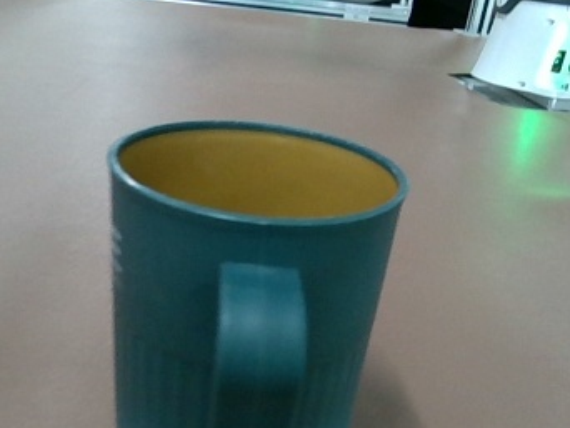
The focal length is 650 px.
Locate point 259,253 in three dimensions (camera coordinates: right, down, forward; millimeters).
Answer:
(-6, 9, 144)

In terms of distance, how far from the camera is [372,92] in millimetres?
794

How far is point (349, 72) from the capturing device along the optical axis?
0.90m

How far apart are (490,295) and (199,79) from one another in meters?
0.50

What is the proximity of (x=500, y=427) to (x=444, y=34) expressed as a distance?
1.38 meters

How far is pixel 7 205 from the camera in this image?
35.4 centimetres

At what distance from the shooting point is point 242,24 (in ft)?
4.12

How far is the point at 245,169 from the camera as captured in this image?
0.21 meters

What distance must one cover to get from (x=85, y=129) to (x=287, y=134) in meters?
0.34

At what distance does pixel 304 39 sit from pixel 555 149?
613 mm

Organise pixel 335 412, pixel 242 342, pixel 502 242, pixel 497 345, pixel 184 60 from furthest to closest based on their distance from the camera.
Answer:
pixel 184 60 → pixel 502 242 → pixel 497 345 → pixel 335 412 → pixel 242 342

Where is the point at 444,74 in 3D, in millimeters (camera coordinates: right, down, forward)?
(236, -207, 999)

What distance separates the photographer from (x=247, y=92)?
71.2 centimetres

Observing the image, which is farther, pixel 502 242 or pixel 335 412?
pixel 502 242

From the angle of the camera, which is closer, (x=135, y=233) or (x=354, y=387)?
(x=135, y=233)

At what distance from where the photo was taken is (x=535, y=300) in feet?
1.08

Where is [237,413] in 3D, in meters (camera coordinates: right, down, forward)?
(-0.010, 0.041, 0.131)

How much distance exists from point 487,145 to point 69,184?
0.39 meters

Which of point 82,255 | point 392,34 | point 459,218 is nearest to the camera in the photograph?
point 82,255

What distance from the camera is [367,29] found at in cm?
143.9

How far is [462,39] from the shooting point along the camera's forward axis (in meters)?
1.45

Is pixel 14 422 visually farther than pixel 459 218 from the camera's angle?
No

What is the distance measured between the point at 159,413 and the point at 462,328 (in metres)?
0.17
